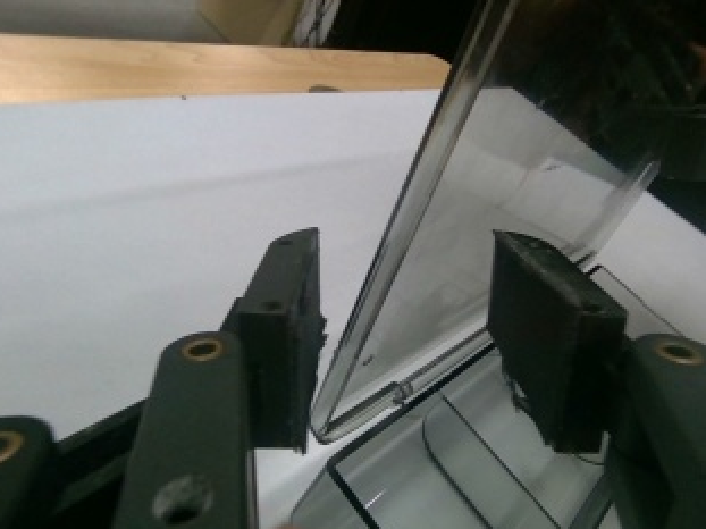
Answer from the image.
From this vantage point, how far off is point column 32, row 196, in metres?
0.192 m
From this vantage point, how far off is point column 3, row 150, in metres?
0.201 m
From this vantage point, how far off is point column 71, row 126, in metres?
0.228 m
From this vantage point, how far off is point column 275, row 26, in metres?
1.747 m
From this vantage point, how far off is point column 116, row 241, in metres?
0.192 m
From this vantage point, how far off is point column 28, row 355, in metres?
0.149 m
